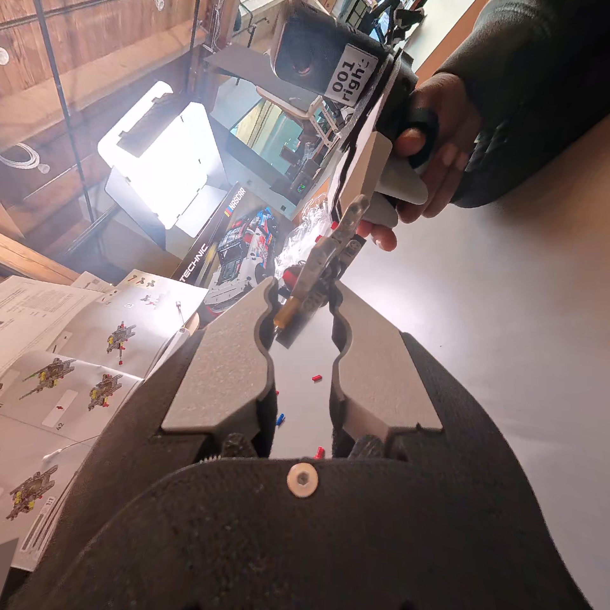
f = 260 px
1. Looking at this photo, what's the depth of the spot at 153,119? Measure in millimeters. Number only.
488
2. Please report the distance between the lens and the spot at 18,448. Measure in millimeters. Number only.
368
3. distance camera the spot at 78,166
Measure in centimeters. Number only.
321.1
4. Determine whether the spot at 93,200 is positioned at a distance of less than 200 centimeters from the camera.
no
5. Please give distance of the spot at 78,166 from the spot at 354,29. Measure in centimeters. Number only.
444.0
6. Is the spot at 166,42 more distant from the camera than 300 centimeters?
yes
